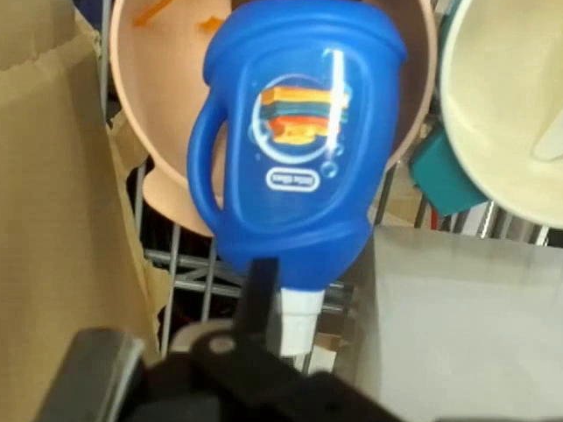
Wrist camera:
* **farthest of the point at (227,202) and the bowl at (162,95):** the bowl at (162,95)
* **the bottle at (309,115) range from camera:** 22 centimeters
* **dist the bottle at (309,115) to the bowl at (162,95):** 8 centimeters
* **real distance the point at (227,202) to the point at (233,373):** 13 centimeters
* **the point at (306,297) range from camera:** 23 centimeters
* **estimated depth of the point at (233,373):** 11 centimeters
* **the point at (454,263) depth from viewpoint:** 29 centimeters
